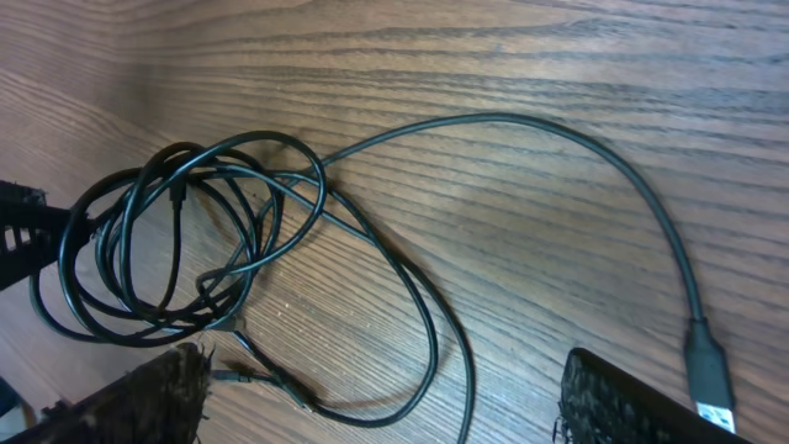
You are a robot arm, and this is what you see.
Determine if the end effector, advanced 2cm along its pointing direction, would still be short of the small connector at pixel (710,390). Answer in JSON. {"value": true}
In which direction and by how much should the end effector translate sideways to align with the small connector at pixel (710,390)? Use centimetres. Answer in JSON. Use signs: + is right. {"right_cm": 13.2}
